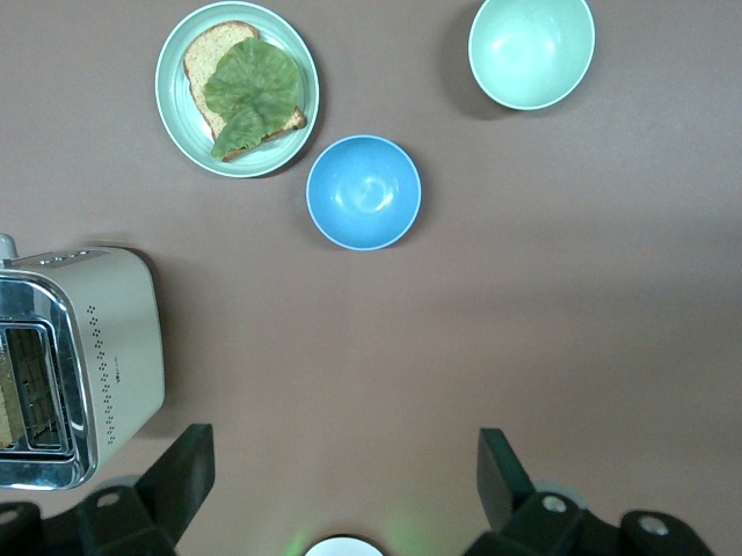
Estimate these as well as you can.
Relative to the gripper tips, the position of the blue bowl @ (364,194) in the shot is higher.
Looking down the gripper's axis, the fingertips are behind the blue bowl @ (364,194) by 41.9 cm.
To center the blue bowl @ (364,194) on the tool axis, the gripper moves 0.3 cm left and 13.9 cm up.
